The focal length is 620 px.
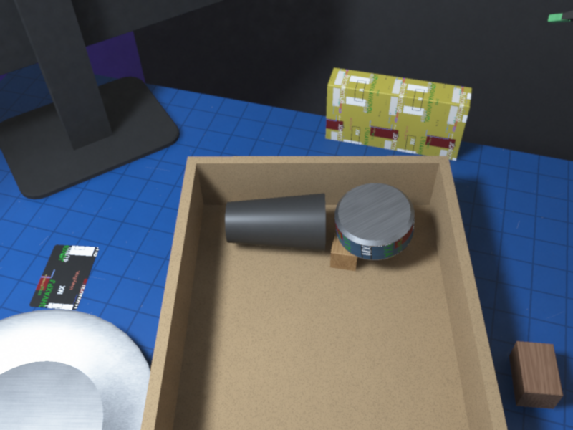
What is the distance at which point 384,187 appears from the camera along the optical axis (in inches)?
26.83

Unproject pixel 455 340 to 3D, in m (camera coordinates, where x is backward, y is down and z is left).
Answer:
(-0.628, 0.127, -0.172)

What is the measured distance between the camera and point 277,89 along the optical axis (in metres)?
1.319

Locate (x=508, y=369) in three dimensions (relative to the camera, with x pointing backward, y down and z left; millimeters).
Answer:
(-619, 154, -221)

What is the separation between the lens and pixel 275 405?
1.956 feet

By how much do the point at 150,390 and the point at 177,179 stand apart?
1.090ft

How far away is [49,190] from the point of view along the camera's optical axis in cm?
77.9

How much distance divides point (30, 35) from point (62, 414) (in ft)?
1.344

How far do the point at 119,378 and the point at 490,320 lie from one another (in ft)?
1.264

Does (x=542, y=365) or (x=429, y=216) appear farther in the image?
(x=429, y=216)

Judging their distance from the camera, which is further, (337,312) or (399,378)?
(337,312)

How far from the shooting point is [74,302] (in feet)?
2.230

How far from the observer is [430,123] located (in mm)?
777

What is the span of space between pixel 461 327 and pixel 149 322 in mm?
323

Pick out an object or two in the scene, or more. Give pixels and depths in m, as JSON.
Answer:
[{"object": "box", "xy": [396, 112], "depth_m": 0.779}, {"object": "cup", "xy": [278, 222], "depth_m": 0.674}]

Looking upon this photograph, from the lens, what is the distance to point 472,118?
122.7 centimetres

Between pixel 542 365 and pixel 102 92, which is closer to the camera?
pixel 542 365

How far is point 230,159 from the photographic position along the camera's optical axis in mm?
715
